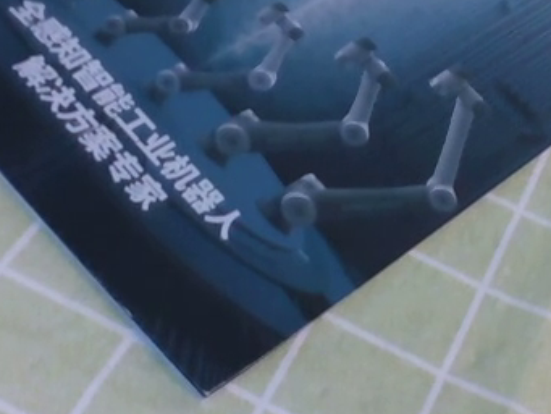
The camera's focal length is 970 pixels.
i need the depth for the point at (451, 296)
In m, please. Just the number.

0.340

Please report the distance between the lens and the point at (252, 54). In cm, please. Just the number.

38.7

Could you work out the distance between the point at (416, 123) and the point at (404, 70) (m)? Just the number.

0.027

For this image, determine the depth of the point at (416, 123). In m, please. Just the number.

0.379

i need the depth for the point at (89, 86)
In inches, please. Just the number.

14.5

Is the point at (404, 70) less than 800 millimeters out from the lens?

Yes.

